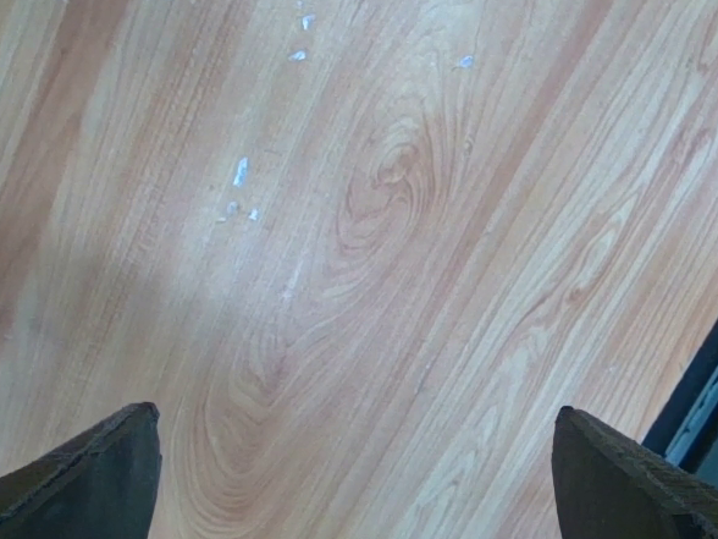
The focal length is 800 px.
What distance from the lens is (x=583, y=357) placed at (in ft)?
1.030

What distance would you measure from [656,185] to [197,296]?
0.174 meters

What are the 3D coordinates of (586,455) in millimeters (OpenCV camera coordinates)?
(36, 29, 124)

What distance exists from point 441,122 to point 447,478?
0.140 metres

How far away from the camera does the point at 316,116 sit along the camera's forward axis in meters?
0.246

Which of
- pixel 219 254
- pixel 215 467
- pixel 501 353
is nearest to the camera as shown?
pixel 219 254

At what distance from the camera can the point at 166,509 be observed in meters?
0.272

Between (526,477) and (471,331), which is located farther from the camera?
(526,477)

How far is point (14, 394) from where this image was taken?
9.49 inches

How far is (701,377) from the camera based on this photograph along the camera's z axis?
34.4cm

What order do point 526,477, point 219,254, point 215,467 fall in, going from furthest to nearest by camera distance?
point 526,477
point 215,467
point 219,254

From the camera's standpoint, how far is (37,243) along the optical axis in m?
0.230

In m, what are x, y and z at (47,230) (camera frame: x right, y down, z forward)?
(-0.090, -0.011, 0.230)

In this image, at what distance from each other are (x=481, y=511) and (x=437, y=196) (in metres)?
0.138

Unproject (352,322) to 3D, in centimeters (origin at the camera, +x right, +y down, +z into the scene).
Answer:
(-0.2, 1.8, 27.3)

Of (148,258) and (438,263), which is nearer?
(148,258)

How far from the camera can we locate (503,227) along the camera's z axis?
11.09 inches

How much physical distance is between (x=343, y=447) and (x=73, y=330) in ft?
0.347

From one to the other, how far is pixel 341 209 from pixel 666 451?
7.92 inches

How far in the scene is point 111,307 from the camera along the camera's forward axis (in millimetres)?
243

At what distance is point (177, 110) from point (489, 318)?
5.25 inches

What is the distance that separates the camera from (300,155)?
248 mm
